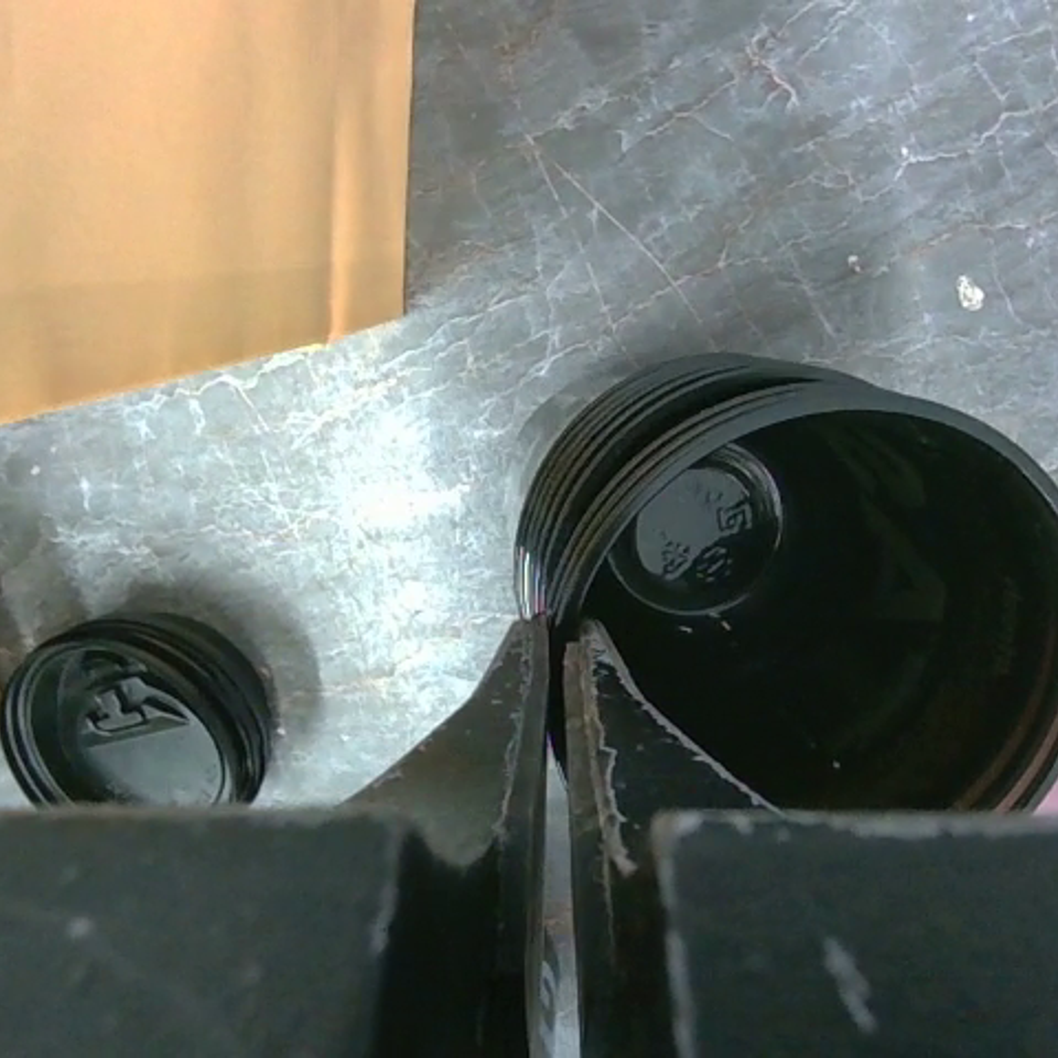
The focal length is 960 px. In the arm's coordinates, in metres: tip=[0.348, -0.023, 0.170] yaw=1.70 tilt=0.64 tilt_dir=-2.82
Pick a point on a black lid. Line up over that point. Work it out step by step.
Black lid: at (135, 695)
Spot straight below the gripper: (638, 454)
Error right in the picture ≈ -0.171 m
Error up in the picture ≈ -0.085 m
Picture right, in the arm's axes = (cos(yaw), sin(yaw)) = (cos(1.70), sin(1.70)) = (-0.129, 0.992)
Picture up, in the arm's axes = (-sin(yaw), cos(yaw)) = (-0.992, -0.129)
Move = error right × picture right + error up × picture up = -0.171 × (-0.129, 0.992) + (-0.085) × (-0.992, -0.129) = (0.106, -0.159) m
New position = tip + move = (0.348, -0.023) + (0.106, -0.159) = (0.454, -0.182) m
Distance to move = √(0.106² + (-0.159)²) = 0.191 m
Lined up before moving (within 0.02 m)? 0.191 ≥ 0.02, so no
